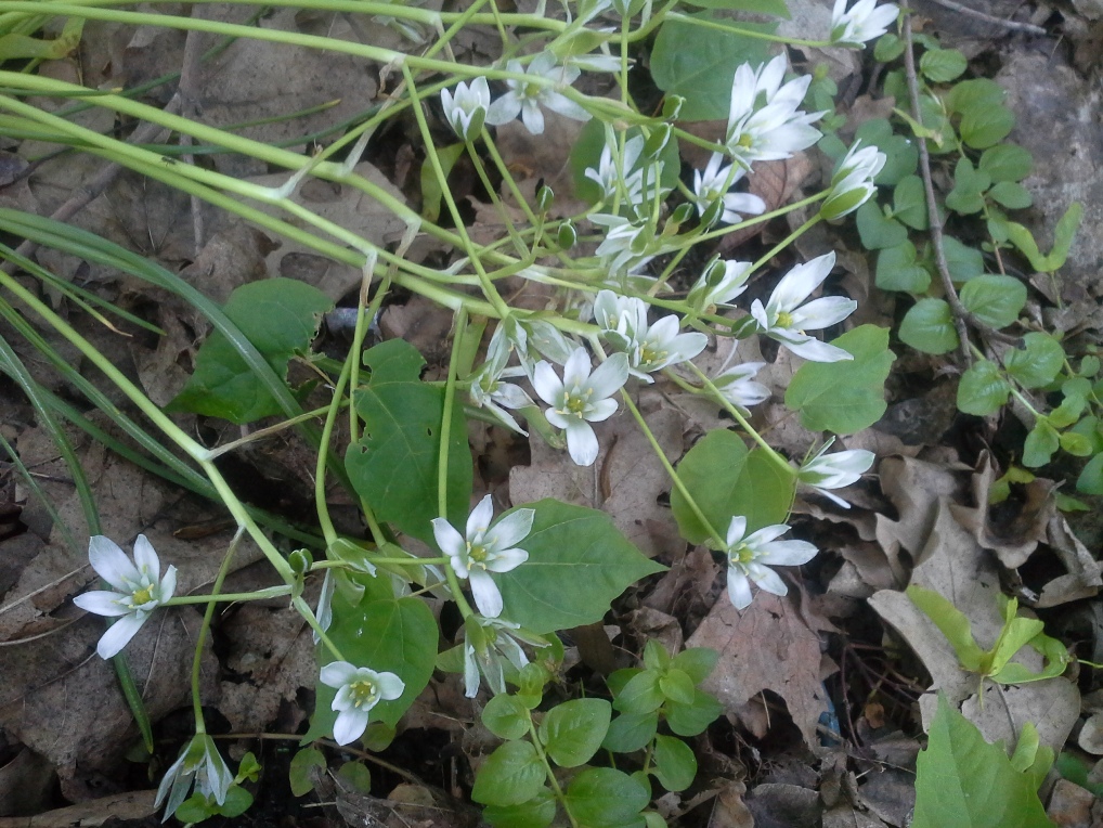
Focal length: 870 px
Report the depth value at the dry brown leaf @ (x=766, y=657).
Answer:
26.7 centimeters, roughly.
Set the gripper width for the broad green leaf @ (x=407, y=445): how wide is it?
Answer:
My estimate is 3.0 centimeters.
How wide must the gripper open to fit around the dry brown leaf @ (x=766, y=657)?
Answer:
I'd put it at 3.6 centimeters.
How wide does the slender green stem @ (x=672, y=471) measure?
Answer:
About 0.2 centimeters.
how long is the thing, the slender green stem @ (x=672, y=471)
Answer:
Best guess, 4.6 centimeters.
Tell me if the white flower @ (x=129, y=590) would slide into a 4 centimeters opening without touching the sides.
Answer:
yes
